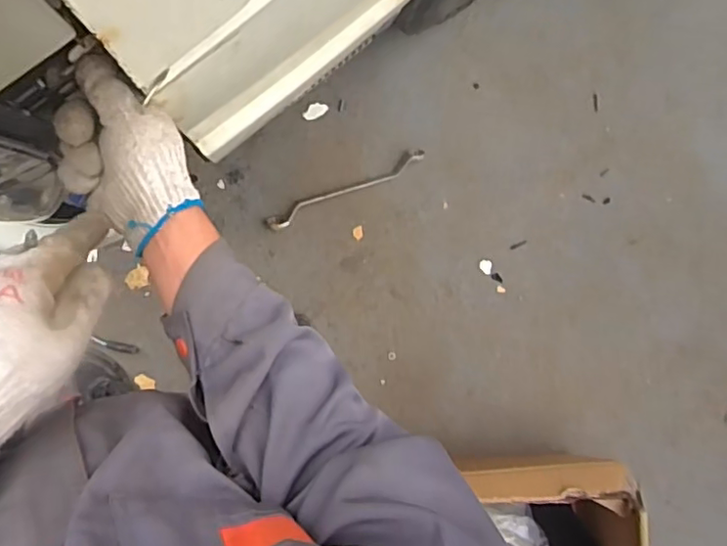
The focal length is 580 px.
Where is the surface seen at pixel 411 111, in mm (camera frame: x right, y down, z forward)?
(112, -375, 1351)

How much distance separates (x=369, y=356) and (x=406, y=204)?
37.0cm

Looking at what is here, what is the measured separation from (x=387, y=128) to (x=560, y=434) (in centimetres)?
87.7

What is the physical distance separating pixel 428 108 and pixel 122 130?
1.047 metres

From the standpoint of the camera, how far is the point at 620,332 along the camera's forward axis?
151.3 cm

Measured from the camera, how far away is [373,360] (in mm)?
1388

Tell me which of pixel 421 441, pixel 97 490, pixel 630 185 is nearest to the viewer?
pixel 97 490

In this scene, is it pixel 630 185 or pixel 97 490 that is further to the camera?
pixel 630 185

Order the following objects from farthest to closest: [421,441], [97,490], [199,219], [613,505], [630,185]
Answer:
[630,185], [613,505], [199,219], [421,441], [97,490]

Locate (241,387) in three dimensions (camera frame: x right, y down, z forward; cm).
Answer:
(-8.0, 7.5, 38.2)

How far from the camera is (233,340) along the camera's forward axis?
1.311ft

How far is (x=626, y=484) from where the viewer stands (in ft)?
3.936

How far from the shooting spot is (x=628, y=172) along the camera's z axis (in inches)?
58.00

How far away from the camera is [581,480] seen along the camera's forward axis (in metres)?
1.204

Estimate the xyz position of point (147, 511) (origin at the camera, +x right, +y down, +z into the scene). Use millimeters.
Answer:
(-116, 127, 312)

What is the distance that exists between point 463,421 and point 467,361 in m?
0.147

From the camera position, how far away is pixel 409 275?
1399mm

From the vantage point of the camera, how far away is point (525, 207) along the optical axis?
1.446 meters

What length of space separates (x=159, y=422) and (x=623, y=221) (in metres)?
1.401

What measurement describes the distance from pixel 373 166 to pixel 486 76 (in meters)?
0.352

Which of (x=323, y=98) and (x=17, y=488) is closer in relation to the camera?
(x=17, y=488)

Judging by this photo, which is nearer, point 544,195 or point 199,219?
point 199,219

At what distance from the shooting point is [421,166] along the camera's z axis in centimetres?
138.2
